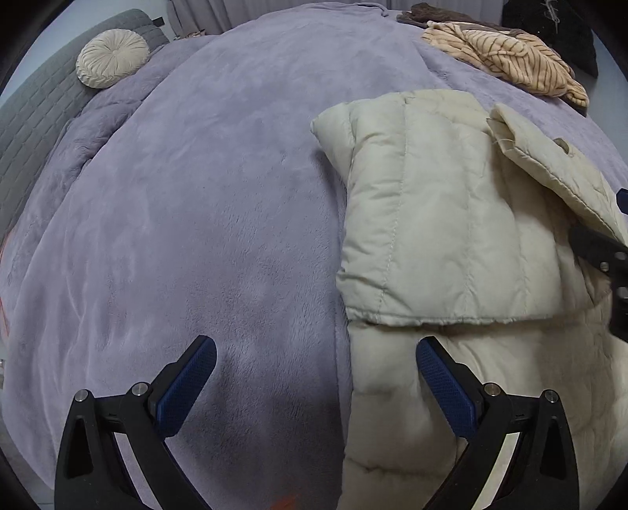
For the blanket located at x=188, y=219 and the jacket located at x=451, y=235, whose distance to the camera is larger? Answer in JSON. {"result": "blanket"}
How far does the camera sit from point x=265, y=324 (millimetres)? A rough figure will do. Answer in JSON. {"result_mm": 131}
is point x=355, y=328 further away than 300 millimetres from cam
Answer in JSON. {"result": false}
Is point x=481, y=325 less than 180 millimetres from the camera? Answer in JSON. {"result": true}
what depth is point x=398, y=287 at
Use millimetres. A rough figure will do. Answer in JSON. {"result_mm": 100}
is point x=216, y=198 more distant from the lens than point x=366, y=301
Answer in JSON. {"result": true}
